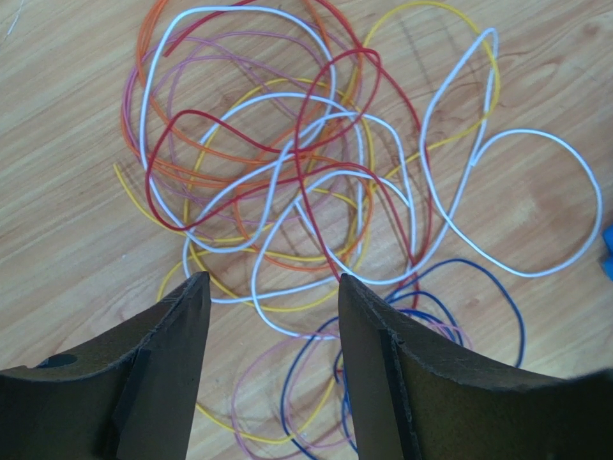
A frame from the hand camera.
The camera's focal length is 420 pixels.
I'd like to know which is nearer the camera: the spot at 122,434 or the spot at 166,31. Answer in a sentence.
For the spot at 122,434 versus the spot at 166,31, closer to the camera is the spot at 122,434.
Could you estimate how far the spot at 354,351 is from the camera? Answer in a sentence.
From the viewpoint of this photo, the spot at 354,351 is 4.7 inches away.
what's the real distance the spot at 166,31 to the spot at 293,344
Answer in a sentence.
The distance from the spot at 166,31 to the spot at 293,344 is 7.1 inches.
